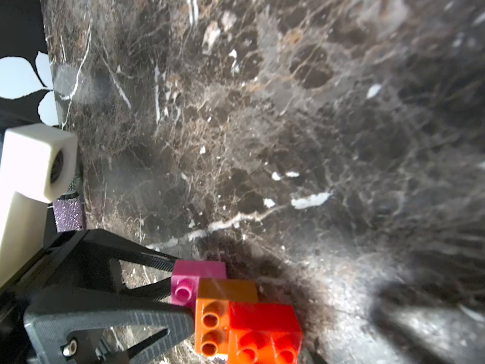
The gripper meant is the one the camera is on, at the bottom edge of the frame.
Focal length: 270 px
What is the fingertip distance to the pink brick at pixel (x=198, y=271)?
0.061 m
How far away from the fingertips is the orange-red brick at pixel (x=263, y=346)?
0.029 m
